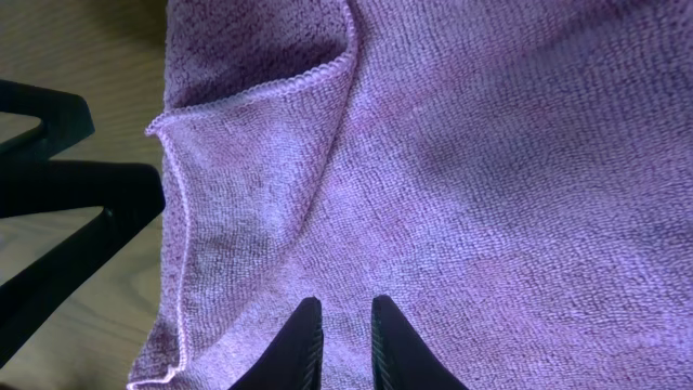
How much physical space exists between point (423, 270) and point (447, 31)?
0.087 metres

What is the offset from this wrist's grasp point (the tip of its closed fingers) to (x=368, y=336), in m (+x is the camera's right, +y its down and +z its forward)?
(0.012, 0.033, 0.072)

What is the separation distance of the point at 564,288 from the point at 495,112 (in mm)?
66

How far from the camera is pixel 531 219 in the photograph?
0.391 ft

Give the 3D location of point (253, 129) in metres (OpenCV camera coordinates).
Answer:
(-0.032, -0.023, 0.128)

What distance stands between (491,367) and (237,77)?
6.09 inches

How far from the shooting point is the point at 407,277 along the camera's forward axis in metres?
0.145

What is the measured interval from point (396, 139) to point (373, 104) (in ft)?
0.049

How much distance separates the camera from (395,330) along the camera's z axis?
0.072m

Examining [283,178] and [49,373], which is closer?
[283,178]

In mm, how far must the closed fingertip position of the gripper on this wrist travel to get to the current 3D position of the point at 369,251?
55

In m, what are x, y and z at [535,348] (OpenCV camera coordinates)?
(0.073, 0.059, 0.133)

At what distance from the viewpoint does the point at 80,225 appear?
24.4 centimetres

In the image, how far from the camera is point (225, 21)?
0.128 m

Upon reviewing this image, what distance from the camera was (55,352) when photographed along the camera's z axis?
33.3 cm

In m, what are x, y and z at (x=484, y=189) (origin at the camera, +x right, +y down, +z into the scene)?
(0.049, -0.002, 0.121)

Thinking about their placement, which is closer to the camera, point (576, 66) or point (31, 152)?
point (576, 66)

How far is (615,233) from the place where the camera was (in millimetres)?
111

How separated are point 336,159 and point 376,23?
4.9cm

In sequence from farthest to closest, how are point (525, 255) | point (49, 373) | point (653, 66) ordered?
point (49, 373) > point (525, 255) > point (653, 66)

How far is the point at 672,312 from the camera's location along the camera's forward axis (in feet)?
0.365

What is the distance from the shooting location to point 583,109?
0.341 feet

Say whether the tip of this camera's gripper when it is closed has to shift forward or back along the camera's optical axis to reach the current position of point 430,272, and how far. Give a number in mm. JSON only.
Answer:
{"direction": "forward", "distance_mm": 45}

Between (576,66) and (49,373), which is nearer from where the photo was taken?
(576,66)

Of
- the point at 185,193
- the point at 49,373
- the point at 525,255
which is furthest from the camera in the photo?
the point at 49,373

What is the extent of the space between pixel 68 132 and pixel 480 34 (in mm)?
149

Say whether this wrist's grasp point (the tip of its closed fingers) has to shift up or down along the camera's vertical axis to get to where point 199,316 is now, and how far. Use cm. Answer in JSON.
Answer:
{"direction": "down", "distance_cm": 2.1}
